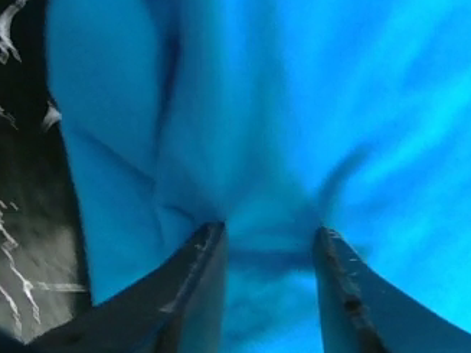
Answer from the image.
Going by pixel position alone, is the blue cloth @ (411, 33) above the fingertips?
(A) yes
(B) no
A

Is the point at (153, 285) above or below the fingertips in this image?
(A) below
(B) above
A

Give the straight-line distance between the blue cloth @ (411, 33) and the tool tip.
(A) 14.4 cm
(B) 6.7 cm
B

